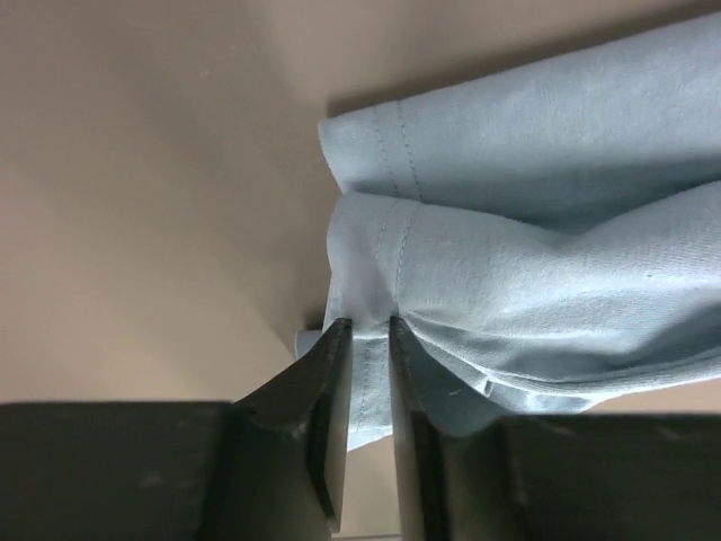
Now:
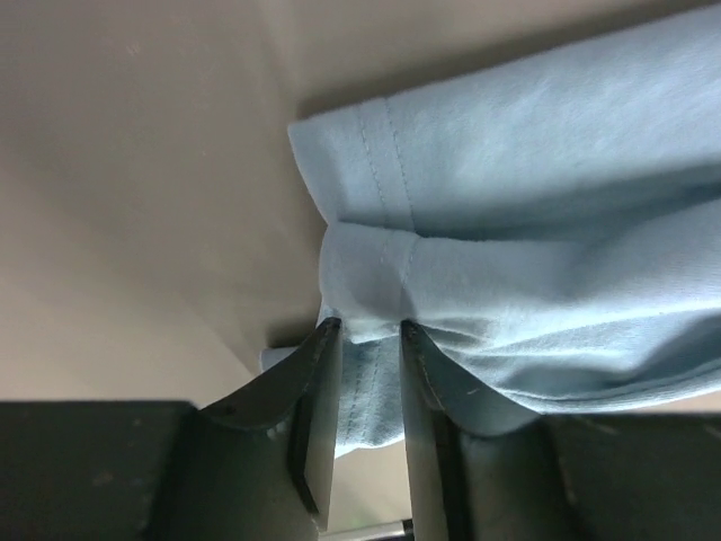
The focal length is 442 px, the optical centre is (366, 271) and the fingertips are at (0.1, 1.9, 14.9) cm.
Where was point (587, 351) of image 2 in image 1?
[585, 330]
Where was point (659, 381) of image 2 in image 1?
[659, 365]
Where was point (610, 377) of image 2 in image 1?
[609, 359]
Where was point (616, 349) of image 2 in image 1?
[614, 329]
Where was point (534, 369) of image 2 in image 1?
[534, 351]
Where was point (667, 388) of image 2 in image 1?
[666, 372]
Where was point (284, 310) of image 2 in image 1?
[317, 293]
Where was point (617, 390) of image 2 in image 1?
[616, 373]
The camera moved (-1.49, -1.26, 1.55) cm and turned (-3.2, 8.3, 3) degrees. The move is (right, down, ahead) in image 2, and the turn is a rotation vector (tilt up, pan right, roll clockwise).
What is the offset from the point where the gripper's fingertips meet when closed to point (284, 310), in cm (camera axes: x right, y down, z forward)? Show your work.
In image 1: (317, 293)
Lens distortion: small
With the camera's turn undone = (317, 293) rotated by (3.2, -8.3, -3) degrees = (251, 273)
Shift in y = 273 - 310 = -37 px
Pixels from centre = 273 - 271 = 2 px
Depth = (focal length · move down - pixels from centre · move ahead) / shift = (442 · (-1.26) - 2 · 1.55) / (-37) = (-556.92 - 3.1) / (-37) = -560.02 / (-37) = 15.1 cm
Right of the camera = (x - centre x) · depth / focal length = (284 - 366) · 15.1 / 442 = -2.8 cm
Down from the camera = (y - centre y) · depth / focal length = (310 - 271) · 15.1 / 442 = 1.3 cm
Offset = (right, down, depth) - fingertips = (-2.8, 1.3, 15.1) - (0.1, 1.9, 14.9) = (-2.9, -0.6, 0.2) cm
Between the fingers? maybe
